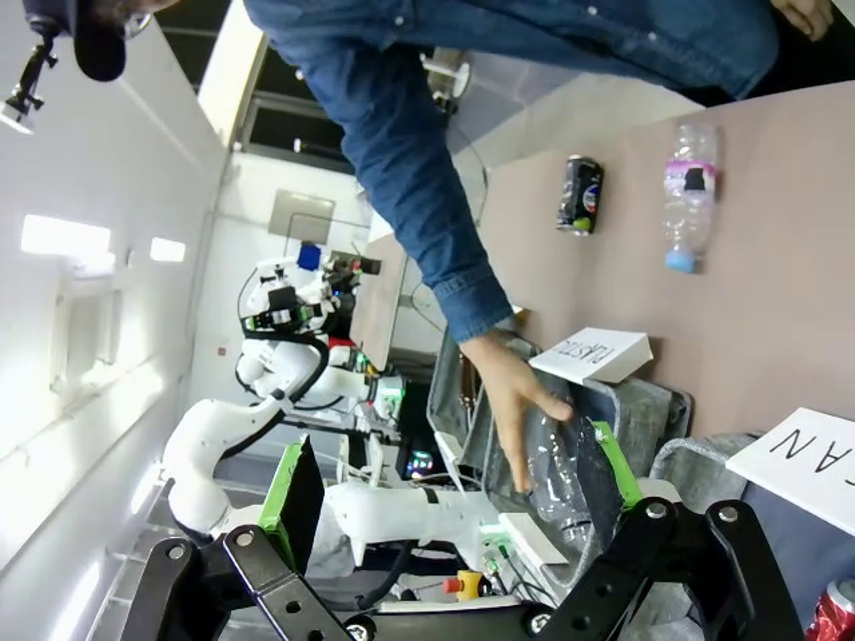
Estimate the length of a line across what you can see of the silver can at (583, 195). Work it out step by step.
Physical span ≈ 5.3 cm
Edge pixels: (564, 192), (600, 199)
Apparent span = √((600 - 564)² + (199 - 192)²) = 37 px
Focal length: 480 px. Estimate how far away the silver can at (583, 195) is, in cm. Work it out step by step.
Distance from the camera = focal length × physical span / apparent span = 480 × 5.3 / 37 = 68.8 cm
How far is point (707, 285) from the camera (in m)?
0.444
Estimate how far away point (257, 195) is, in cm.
455.4
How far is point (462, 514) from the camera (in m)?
0.989
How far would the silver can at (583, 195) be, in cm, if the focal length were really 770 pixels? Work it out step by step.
Distance from the camera = focal length × physical span / apparent span = 770 × 5.3 / 37 = 110.3 cm
